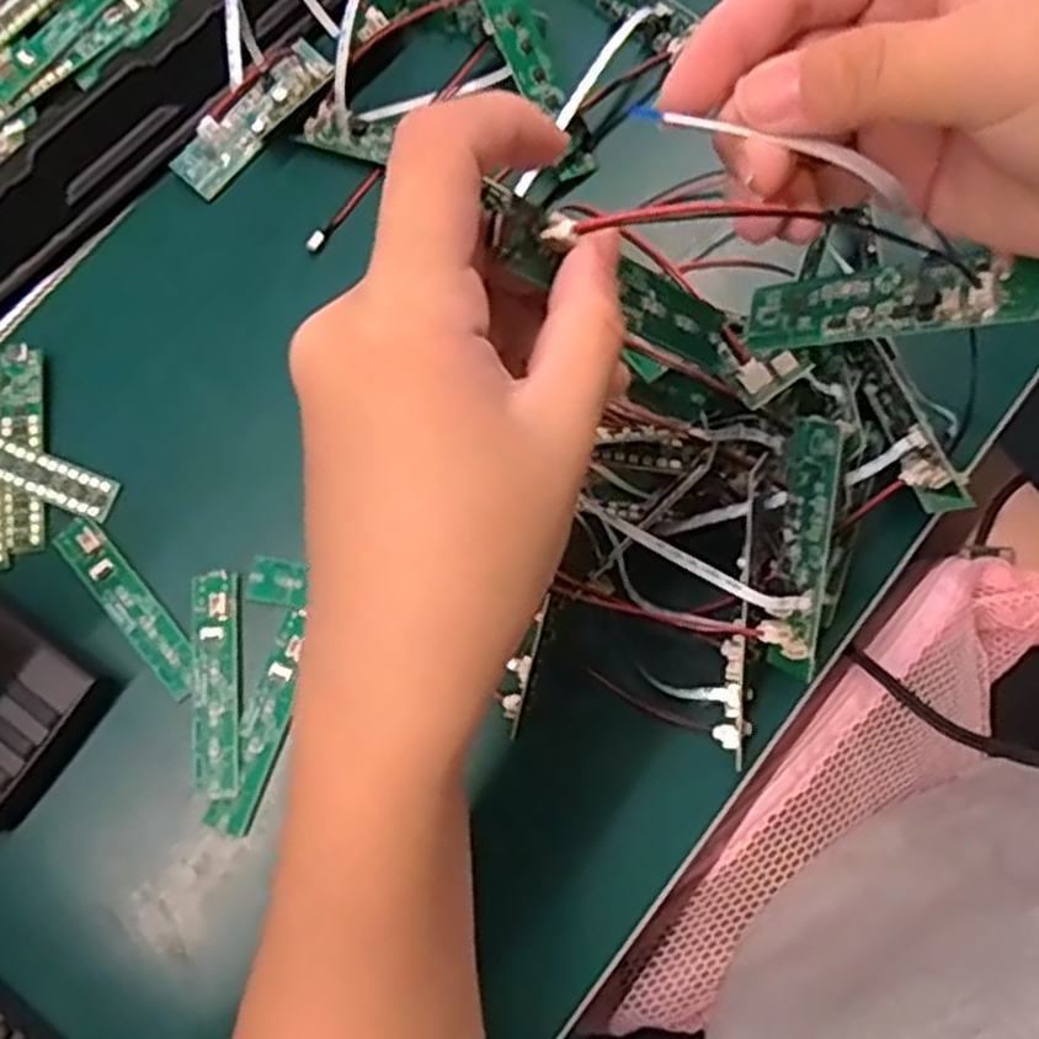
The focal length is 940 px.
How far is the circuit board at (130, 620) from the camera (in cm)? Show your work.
Endpoints: (67, 525), (191, 686)
Actual size ~ 7.9 cm
Size in the image = sqrt((191 - 67)**2 + (686 - 525)**2) = 203 px
Depth = focal length * actual size / size in the image = 940 * 7.9 / 203 = 36.6 cm
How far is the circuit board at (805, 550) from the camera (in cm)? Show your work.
Endpoints: (815, 416), (797, 677)
Actual size ~ 8.4 cm
Size in the image = sqrt((815 - 797)**2 + (677 - 416)**2) = 262 px
Depth = focal length * actual size / size in the image = 940 * 8.4 / 262 = 30.1 cm
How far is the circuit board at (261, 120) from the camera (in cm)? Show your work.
Endpoints: (316, 50), (185, 183)
Actual size ~ 8.2 cm
Size in the image = sqrt((316 - 185)**2 + (183 - 50)**2) = 187 px
Depth = focal length * actual size / size in the image = 940 * 8.2 / 187 = 41.2 cm
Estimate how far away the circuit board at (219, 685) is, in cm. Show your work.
Endpoints: (216, 569), (215, 800)
Actual size ~ 8.8 cm
Size in the image = sqrt((216 - 215)**2 + (800 - 569)**2) = 231 px
Depth = focal length * actual size / size in the image = 940 * 8.8 / 231 = 35.8 cm
